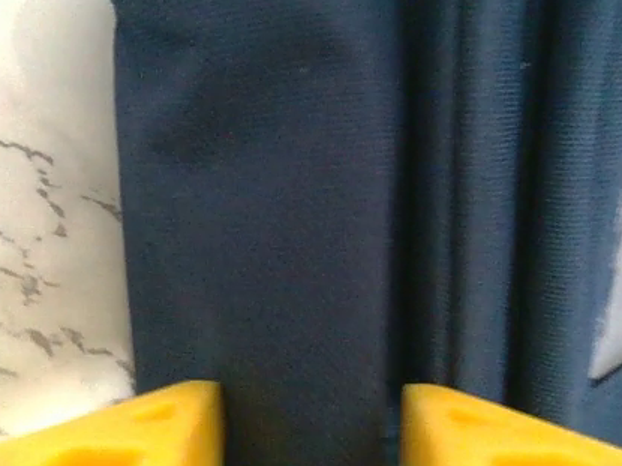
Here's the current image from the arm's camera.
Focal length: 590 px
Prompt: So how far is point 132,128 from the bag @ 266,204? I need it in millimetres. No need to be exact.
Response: About 25 mm

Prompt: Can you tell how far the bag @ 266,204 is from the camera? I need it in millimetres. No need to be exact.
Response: About 83 mm

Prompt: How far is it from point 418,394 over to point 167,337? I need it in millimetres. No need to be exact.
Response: About 41 mm

